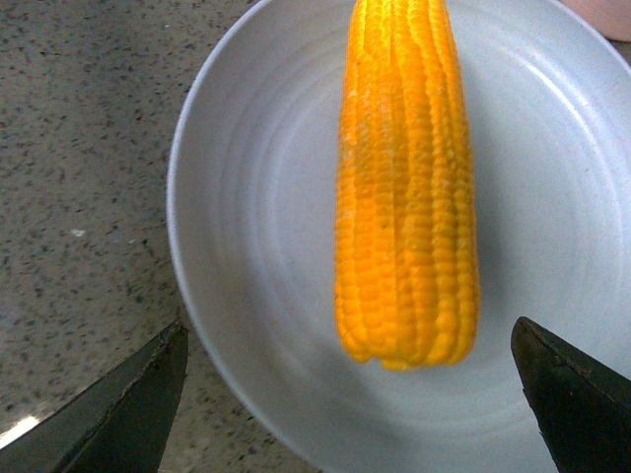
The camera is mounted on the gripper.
How far does the camera sit from the point at x=22, y=350?
A. 84 mm
B. 139 mm
B. 139 mm
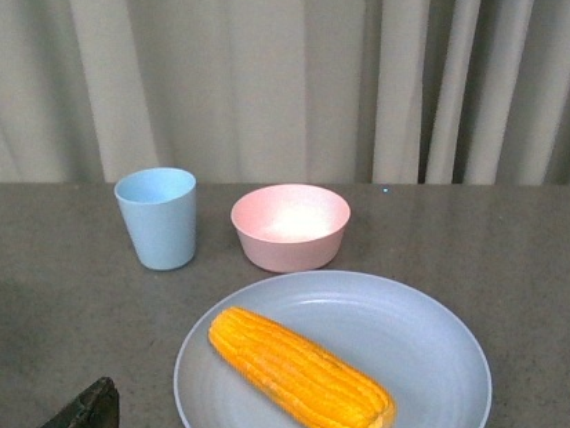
How far does the camera sit from the point at x=504, y=412?
A. 244 mm
B. 383 mm
C. 602 mm
D. 944 mm
B. 383 mm
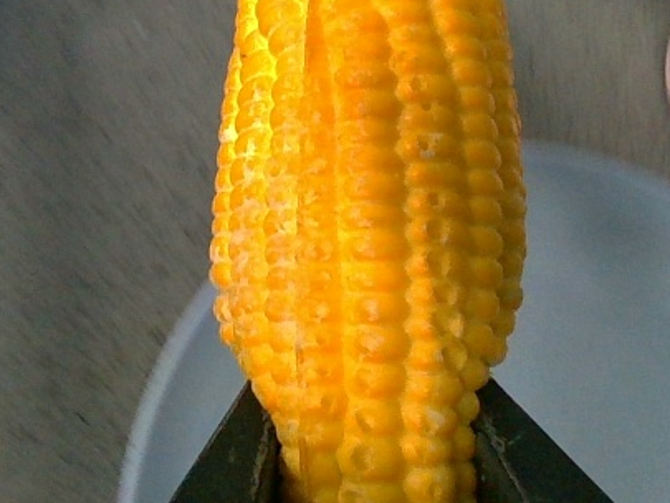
How far does the camera sit from the point at x=288, y=229?
A. 52 mm
B. 81 mm
B. 81 mm
